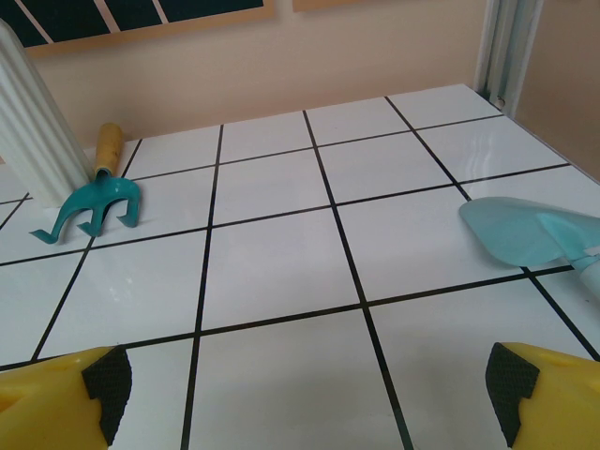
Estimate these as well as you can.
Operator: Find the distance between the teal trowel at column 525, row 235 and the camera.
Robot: approximately 21.5 cm
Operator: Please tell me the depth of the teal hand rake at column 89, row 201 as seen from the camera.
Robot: approximately 33.7 cm
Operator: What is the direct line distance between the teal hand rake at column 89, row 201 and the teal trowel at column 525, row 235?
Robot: approximately 34.9 cm
